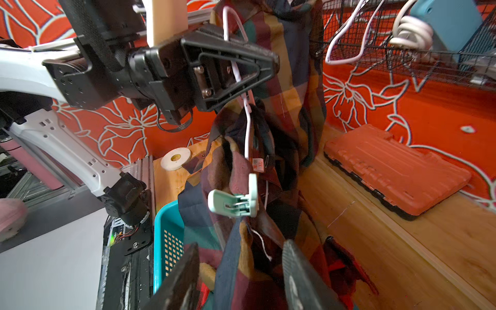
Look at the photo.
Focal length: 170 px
What vertical offset, in the gripper frame, lies between the plaid shirt at pixel (292, 80) and the gripper's approach axis, in centimetres?
Answer: Go 4.1 cm up.
I need to line up with the plaid shirt at pixel (292, 80). How far sideways, in centimetres?
Answer: That's 11.8 cm to the right.
Say how far the tool tip is from the teal basket at pixel (167, 242). (Unit: centimetres)
Answer: My estimate: 33.6 cm.
how far forward must the claw go to be level with the plaid shirt at pixel (292, 80)
(Unit: centimetres)
Answer: That'd be 39.2 cm.
